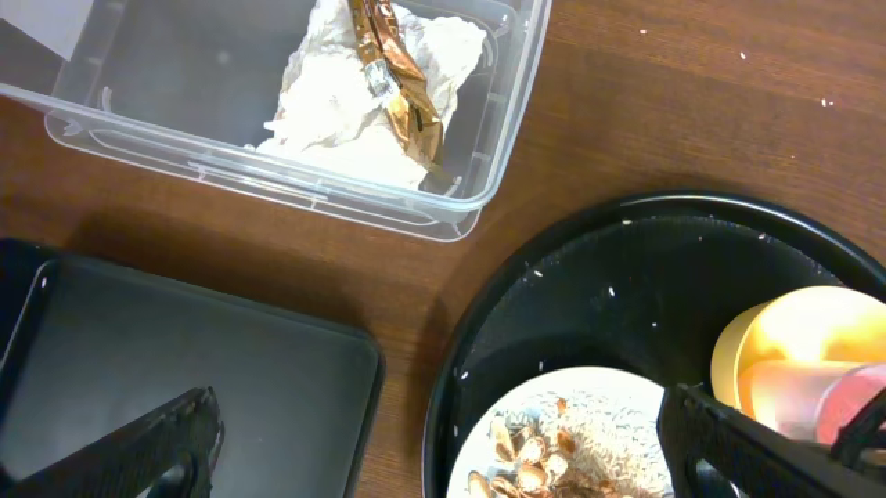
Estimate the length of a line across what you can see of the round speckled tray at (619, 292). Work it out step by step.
Real span ~ 28.7 cm
Edge pixels: (435, 387), (815, 224)
Apparent span = sqrt((815 - 435)**2 + (387 - 224)**2) = 413 px
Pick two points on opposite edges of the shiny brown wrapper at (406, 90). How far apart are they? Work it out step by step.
Real span ~ 2.9 cm
Edge pixels: (385, 100), (426, 82)
Apparent span = sqrt((426 - 385)**2 + (100 - 82)**2) = 45 px
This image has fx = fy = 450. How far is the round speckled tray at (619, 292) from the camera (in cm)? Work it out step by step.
Distance from the camera = focal length * real span / apparent span = 450 * 28.7 / 413 = 31.3 cm
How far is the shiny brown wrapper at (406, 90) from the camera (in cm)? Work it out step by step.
Distance from the camera = focal length * real span / apparent span = 450 * 2.9 / 45 = 29.0 cm
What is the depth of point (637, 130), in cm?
33.9
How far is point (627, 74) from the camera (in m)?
0.35
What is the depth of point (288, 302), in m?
0.32
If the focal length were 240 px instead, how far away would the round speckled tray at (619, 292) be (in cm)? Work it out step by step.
Distance from the camera = focal length * real span / apparent span = 240 * 28.7 / 413 = 16.7 cm
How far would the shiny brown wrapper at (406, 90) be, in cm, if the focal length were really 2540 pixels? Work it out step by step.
Distance from the camera = focal length * real span / apparent span = 2540 * 2.9 / 45 = 163.7 cm
